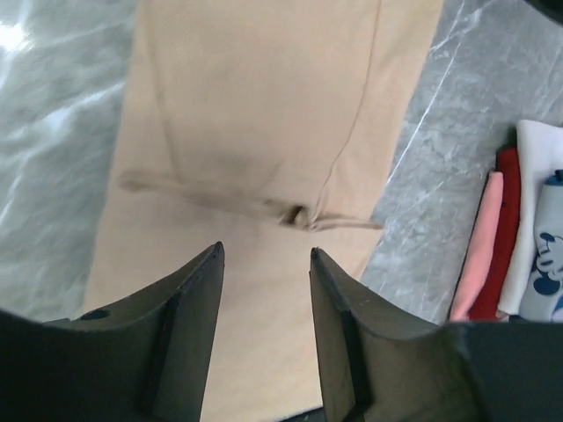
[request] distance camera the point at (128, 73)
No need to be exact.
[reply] 19 centimetres
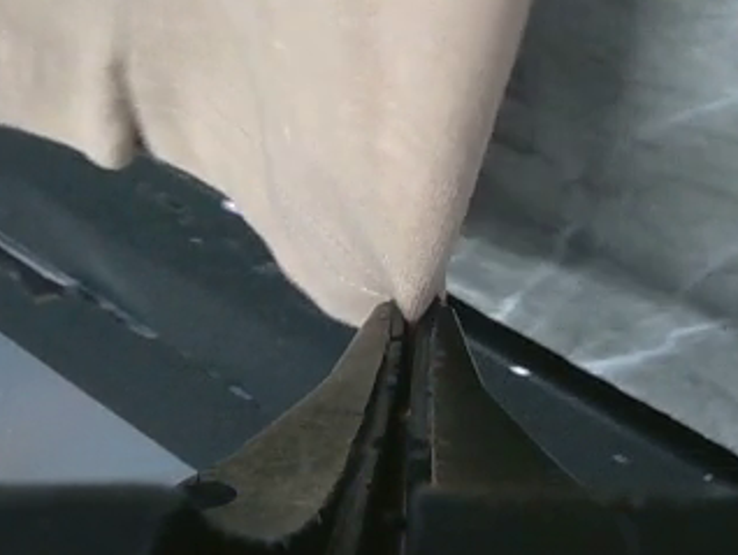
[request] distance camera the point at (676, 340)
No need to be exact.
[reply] 16 centimetres
